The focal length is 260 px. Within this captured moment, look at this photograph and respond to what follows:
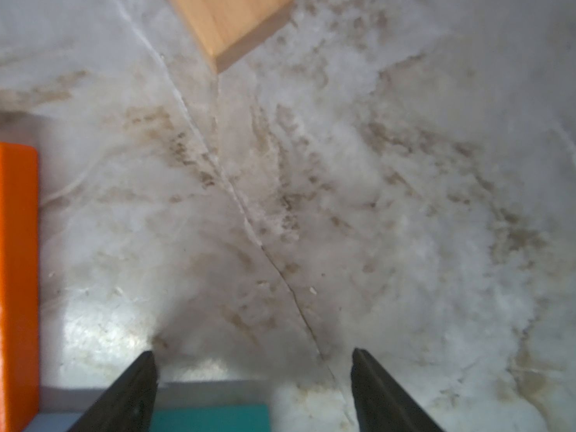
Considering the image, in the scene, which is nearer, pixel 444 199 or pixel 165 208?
pixel 165 208

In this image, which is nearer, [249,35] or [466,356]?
[249,35]

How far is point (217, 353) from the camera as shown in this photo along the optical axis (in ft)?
0.315

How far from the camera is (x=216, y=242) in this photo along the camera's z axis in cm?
9.1

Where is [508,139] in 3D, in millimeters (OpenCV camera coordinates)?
(80, -26, 107)

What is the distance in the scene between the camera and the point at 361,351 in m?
0.095

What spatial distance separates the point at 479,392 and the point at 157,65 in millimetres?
171

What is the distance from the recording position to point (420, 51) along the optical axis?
0.096 metres

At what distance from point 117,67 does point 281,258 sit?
80 millimetres

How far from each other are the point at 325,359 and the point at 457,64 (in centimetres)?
11.1

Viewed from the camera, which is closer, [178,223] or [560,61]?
[178,223]

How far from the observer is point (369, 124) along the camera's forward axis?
96 millimetres

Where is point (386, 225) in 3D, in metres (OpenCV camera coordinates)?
(0.036, 0.003, 0.102)

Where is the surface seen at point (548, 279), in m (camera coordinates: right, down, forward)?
(0.103, 0.024, 0.119)

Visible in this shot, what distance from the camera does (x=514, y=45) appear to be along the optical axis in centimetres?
10.3

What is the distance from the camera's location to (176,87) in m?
0.081

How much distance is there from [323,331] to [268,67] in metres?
0.091

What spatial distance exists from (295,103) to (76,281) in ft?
0.312

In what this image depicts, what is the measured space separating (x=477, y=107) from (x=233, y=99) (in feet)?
0.287

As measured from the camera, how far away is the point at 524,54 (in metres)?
0.104

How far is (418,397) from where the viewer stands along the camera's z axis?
0.115 m
